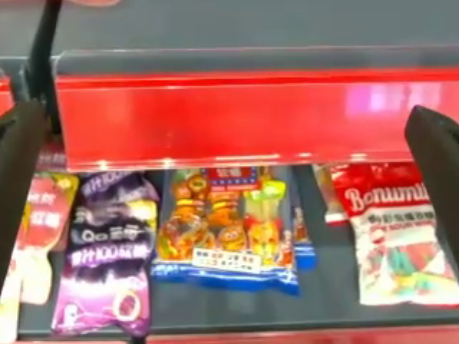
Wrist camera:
Prompt: If this photo were flipped left to right, which half would the red shelf lip at [418, 340] appear in, left or right?
A) left B) right
Response: A

Prompt: If the purple packet at [102, 295] and the red shelf lip at [418, 340] were both pushed leftward across the camera's view, which of the purple packet at [102, 295] or the red shelf lip at [418, 340] would be in the lead?
A) the purple packet B) the red shelf lip
Response: A

